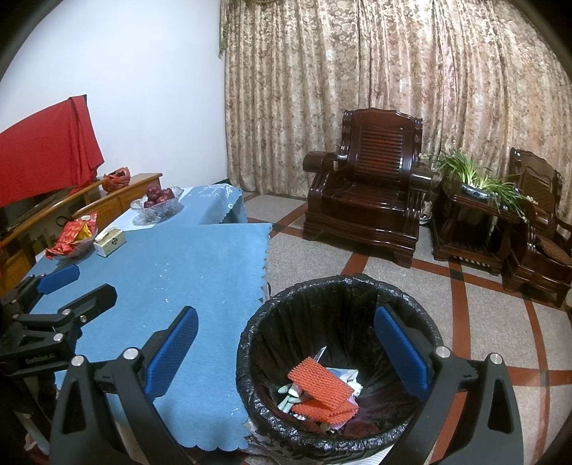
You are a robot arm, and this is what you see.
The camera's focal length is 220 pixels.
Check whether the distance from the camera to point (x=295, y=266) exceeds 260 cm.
No.
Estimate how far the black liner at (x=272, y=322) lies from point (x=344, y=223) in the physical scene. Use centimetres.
114.2 cm.
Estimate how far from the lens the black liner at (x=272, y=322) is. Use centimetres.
38.1 cm.
